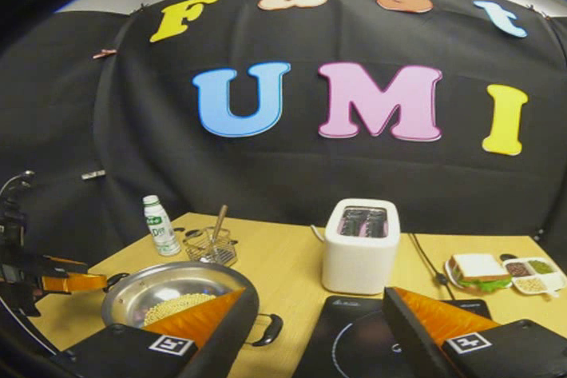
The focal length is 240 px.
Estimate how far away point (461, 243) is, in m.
0.589
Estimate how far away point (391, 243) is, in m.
0.368
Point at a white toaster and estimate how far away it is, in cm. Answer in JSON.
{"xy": [362, 229], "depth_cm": 42.4}
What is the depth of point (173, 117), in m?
0.708
